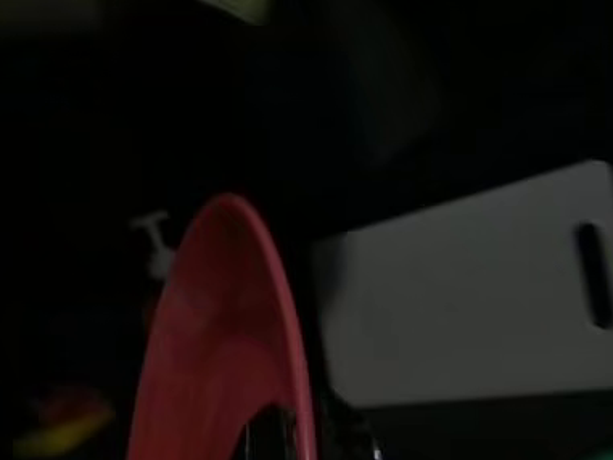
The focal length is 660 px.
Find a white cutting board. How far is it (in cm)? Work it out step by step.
Location: (454, 301)
Edges: (458, 201), (497, 395)
Span in the image = sqrt((497 - 458)**2 + (395 - 201)**2) = 198 px
Real span ~ 18.3 cm
Distance from the camera = focal length * real span / span in the image = 660 * 18.3 / 198 = 61.0 cm
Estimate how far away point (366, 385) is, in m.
0.70
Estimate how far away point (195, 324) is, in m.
0.22
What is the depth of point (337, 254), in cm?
71.5
